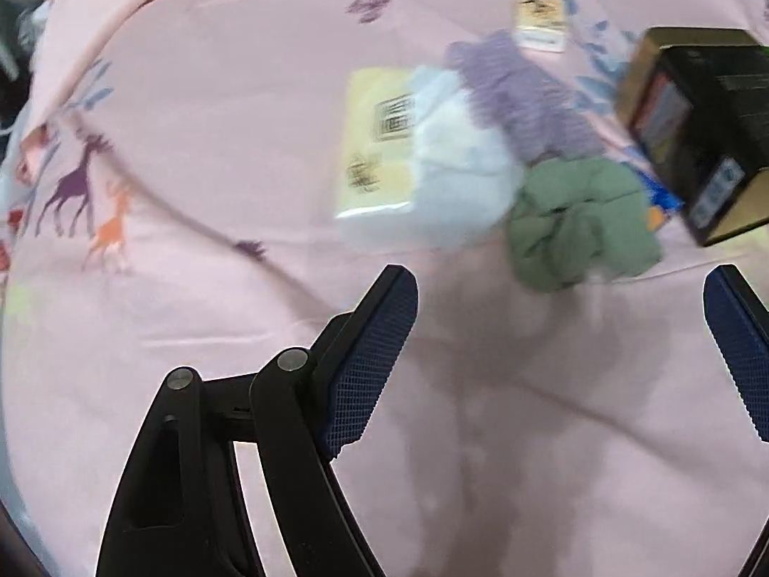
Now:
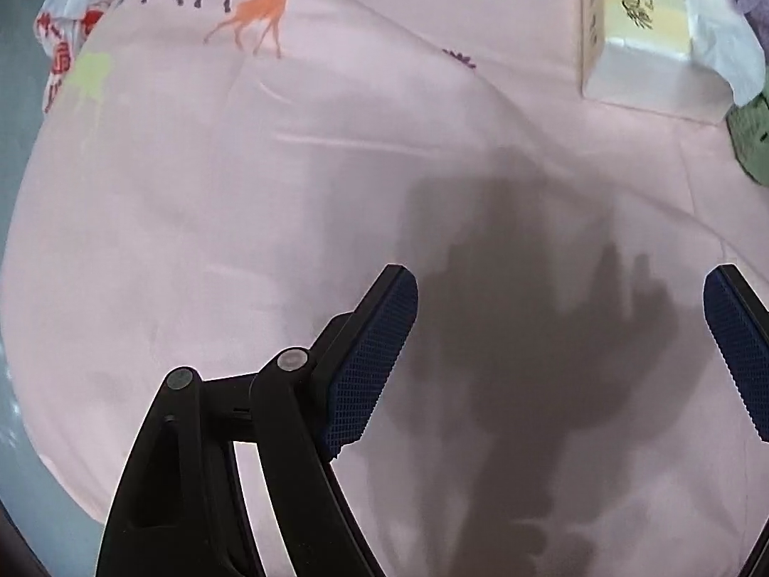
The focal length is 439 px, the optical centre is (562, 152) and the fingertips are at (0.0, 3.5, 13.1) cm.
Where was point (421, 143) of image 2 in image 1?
[231, 332]
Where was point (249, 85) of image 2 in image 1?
[116, 302]
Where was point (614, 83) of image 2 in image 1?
[369, 240]
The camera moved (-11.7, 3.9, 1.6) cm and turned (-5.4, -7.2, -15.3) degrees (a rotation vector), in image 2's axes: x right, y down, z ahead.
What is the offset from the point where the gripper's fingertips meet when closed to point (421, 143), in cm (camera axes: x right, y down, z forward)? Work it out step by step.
Same point in image 1: (231, 332)
Lens distortion: too large to triangulate
Depth ≈ 19.4 cm
Right of the camera ≈ -6.5 cm
Down from the camera ≈ -0.4 cm
Offset = (right, down, depth) − fingertips = (-6.5, -0.4, 19.4) − (0.0, 3.5, 13.1) = (-6.5, -3.9, 6.3) cm
If I closed now, would that point be between the fingertips? no
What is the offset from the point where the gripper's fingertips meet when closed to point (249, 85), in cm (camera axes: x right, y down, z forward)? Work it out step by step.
Same point in image 1: (116, 302)
Lens distortion: too large to triangulate
Depth ≈ 17.8 cm
Right of the camera ≈ -15.8 cm
Down from the camera ≈ -3.4 cm
Offset = (right, down, depth) − fingertips = (-15.8, -3.4, 17.8) − (0.0, 3.5, 13.1) = (-15.8, -6.9, 4.7) cm
If I closed now, would that point be between the fingertips? no
